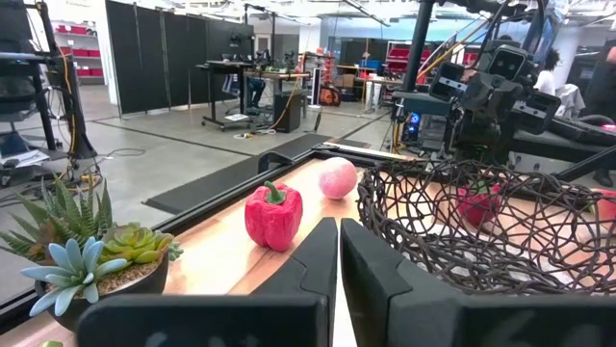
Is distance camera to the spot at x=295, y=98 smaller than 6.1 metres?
yes
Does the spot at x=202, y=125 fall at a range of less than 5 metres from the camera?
yes
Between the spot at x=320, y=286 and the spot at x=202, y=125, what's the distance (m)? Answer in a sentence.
The real-world distance between the spot at x=320, y=286 and the spot at x=202, y=125 is approximately 3.7 metres.
